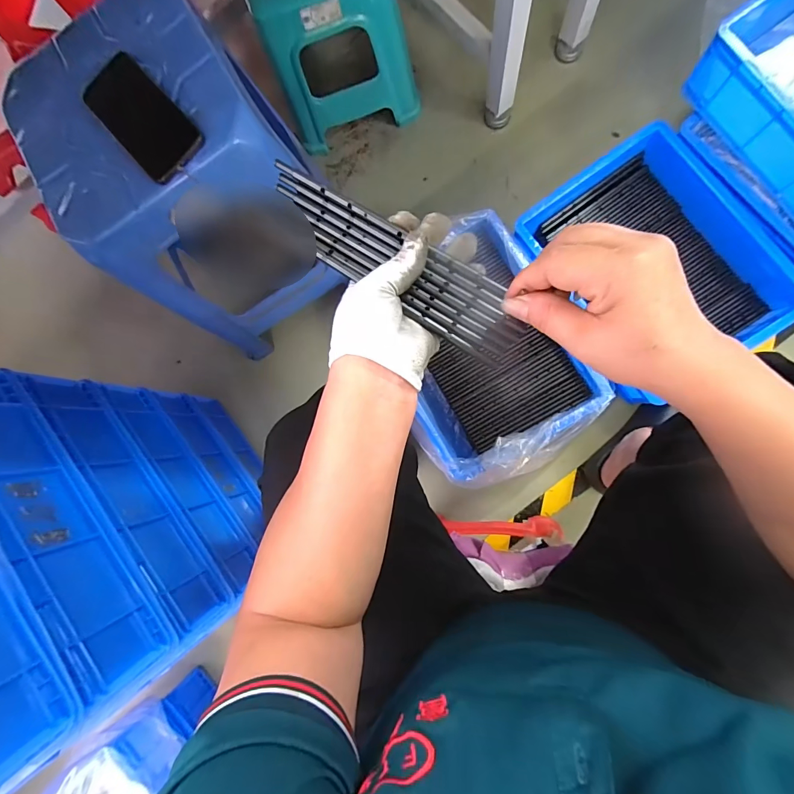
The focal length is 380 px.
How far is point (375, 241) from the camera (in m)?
0.287
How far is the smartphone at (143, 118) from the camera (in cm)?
41.9
